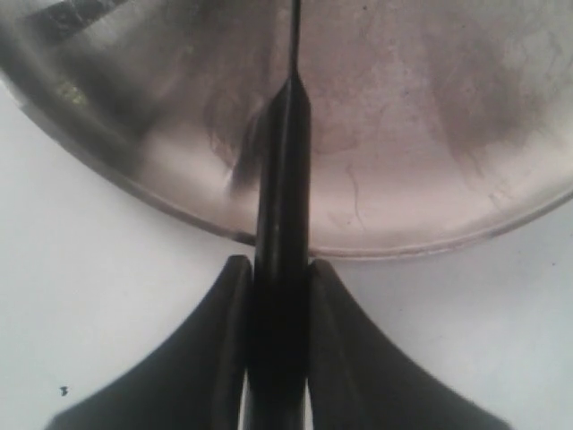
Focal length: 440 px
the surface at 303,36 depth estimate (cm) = 13.8
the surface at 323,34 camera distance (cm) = 14.0
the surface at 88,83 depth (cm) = 12.3
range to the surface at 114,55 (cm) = 12.5
